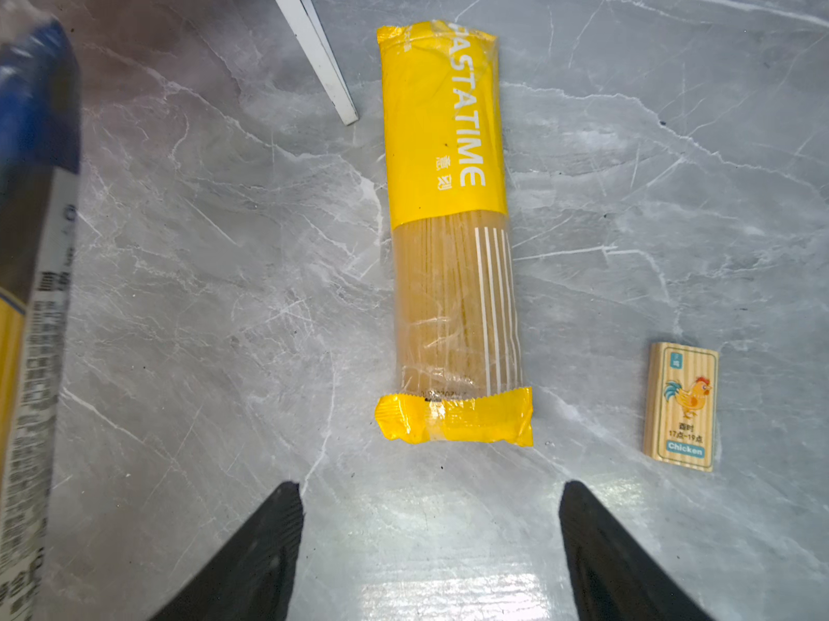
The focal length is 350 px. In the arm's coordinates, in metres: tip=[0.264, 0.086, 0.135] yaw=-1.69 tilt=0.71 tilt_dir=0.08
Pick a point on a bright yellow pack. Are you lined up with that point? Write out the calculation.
Bright yellow pack: at (448, 225)
Spot straight below the gripper: (463, 442)
Gap right in the picture ≈ -0.006 m
Gap up in the picture ≈ 0.114 m
Picture right, in the arm's axes = (cos(yaw), sin(yaw)) = (cos(-1.69), sin(-1.69)) = (-0.119, -0.993)
Picture up, in the arm's axes = (-sin(yaw), cos(yaw)) = (0.993, -0.119)
Move = gap right × picture right + gap up × picture up = -0.006 × (-0.119, -0.993) + 0.114 × (0.993, -0.119) = (0.114, -0.008) m
Target = tip + move = (0.264, 0.086) + (0.114, -0.008) = (0.378, 0.078) m
Length of the move = √(0.114² + (-0.008)²) = 0.114 m
Lined up (within 0.02 m)? 0.114 ≥ 0.02, so no
